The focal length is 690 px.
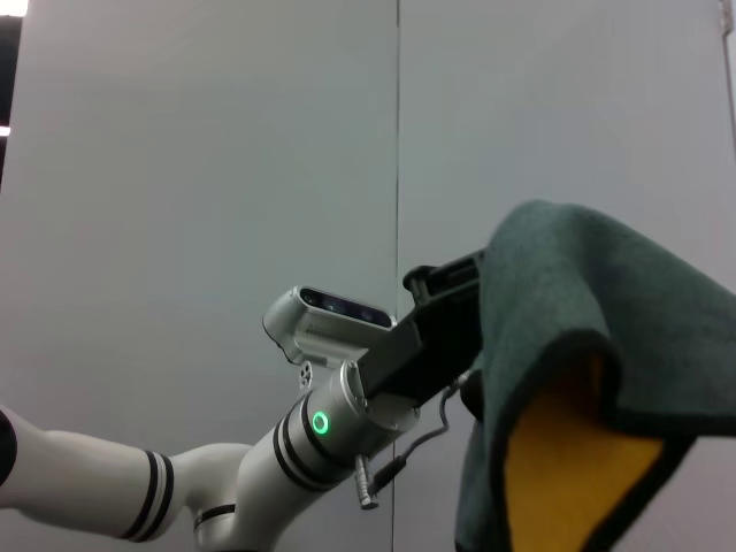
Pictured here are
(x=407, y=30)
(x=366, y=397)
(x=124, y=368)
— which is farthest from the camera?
(x=407, y=30)

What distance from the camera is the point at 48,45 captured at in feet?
2.396

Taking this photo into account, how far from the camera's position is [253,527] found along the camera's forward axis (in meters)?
0.477

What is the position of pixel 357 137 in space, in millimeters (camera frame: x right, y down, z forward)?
(-20, -153, 756)

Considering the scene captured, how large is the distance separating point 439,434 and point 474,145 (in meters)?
0.316

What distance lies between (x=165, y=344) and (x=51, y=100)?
0.916ft

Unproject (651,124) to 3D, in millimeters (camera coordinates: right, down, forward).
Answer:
(316, -176, 805)

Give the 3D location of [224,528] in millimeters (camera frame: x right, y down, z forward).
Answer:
(-104, 172, 481)

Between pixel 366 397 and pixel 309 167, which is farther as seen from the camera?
pixel 309 167

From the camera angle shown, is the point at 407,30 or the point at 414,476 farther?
the point at 407,30

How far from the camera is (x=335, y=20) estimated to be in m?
0.782

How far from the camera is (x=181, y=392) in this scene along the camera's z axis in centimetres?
67.4

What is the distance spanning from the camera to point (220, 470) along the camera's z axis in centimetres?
49.1

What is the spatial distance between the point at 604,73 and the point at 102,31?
557 millimetres

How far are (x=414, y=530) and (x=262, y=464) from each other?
0.253 meters

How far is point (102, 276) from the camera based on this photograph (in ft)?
2.262

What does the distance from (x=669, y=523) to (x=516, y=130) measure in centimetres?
43.6

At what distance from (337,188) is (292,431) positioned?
1.149 ft

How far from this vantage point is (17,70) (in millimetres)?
721

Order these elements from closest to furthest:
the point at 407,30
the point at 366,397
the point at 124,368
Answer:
the point at 366,397 < the point at 124,368 < the point at 407,30

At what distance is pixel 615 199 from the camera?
0.777 metres

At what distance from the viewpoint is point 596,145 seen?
2.594 ft

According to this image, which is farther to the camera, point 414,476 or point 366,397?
point 414,476
